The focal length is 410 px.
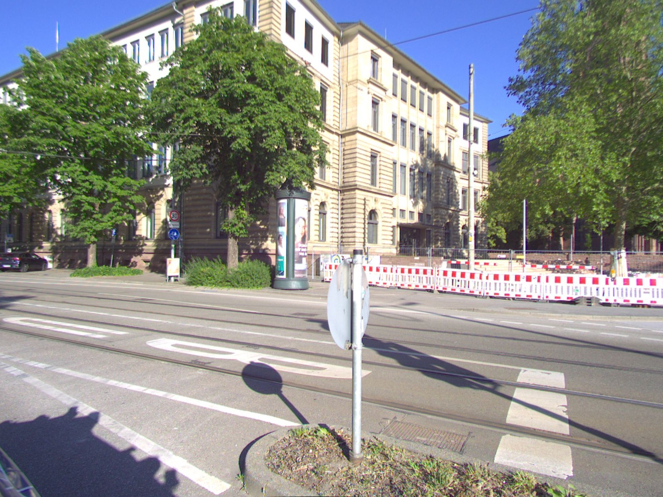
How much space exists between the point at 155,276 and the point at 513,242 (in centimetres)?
6500

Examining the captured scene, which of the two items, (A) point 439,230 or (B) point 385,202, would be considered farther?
(A) point 439,230

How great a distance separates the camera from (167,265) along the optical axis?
30.8m

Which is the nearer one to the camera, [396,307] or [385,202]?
[396,307]

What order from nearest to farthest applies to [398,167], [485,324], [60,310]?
[485,324]
[60,310]
[398,167]

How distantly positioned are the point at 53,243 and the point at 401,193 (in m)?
33.1

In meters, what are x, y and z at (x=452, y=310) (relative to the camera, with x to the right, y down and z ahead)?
(3.77, 1.86, 12.97)

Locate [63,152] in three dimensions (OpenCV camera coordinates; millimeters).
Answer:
(-16388, -5736, 24780)

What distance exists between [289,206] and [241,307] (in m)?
7.14

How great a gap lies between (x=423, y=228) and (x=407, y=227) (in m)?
2.55

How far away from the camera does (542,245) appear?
74.5m

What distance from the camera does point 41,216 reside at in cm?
3892

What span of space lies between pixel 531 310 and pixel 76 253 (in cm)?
3666

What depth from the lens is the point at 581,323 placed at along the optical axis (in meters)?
10.4

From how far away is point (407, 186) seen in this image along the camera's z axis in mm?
40128

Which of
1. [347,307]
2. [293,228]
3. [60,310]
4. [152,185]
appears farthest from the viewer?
[152,185]

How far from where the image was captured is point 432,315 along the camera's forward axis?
11.3 metres

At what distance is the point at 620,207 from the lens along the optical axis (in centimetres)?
2905

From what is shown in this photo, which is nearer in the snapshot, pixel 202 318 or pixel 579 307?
pixel 202 318

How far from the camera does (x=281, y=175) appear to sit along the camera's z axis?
17559mm

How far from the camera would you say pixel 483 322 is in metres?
10.0

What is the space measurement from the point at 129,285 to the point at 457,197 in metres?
36.9

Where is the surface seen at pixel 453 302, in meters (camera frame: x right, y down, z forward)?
(4.26, 1.86, 14.63)
